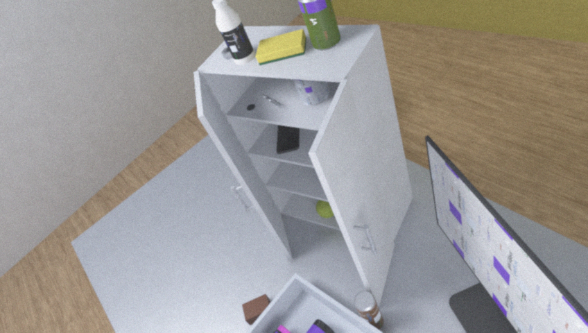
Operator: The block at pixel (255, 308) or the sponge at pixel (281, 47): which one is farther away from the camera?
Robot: The block.
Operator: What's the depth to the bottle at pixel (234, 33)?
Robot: 954 mm.
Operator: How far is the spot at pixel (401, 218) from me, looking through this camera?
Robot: 1295 mm.
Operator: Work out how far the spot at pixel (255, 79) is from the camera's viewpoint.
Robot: 1244 mm.
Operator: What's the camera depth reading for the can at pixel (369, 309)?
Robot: 1019 mm.
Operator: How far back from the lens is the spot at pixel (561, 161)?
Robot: 2215 mm.
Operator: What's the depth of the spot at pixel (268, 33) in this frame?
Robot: 1077 mm.
